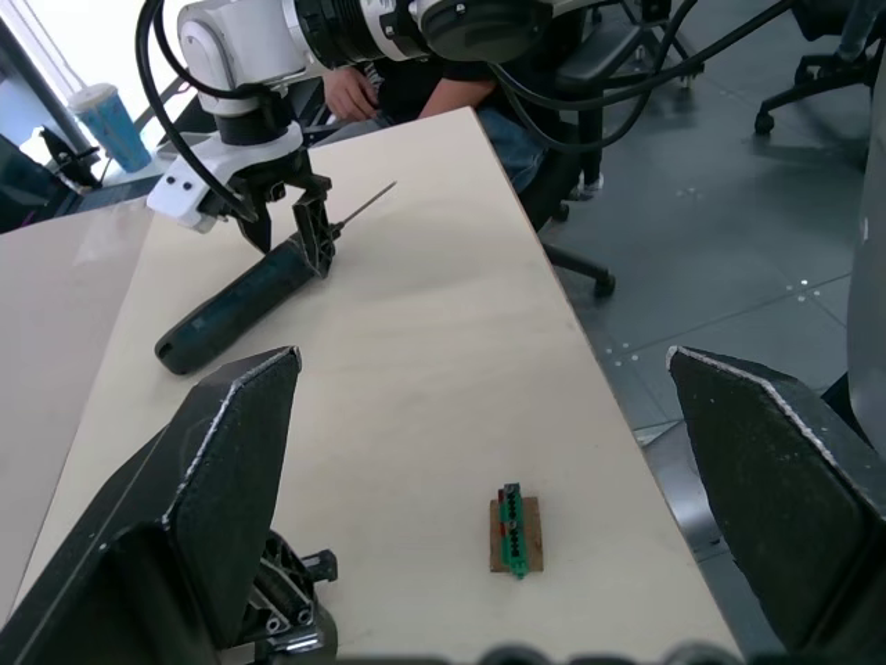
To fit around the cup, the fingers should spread 2.9 in.
